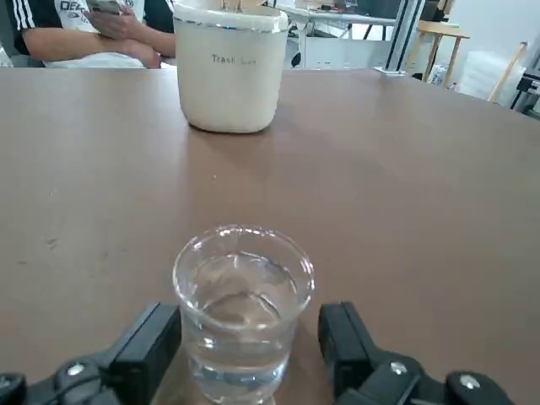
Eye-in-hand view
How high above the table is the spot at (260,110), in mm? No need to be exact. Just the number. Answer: 33
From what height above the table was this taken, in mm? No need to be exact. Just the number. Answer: 175
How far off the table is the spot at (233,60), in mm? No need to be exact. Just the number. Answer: 92
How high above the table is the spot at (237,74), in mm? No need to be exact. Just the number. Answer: 77
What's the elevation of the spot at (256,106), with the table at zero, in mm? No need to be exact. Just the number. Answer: 39
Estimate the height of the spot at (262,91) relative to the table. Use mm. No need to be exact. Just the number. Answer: 57
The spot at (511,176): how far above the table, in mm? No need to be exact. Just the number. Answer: 0
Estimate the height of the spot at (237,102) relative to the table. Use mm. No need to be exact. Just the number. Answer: 45
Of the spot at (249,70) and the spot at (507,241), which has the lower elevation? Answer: spot at (507,241)
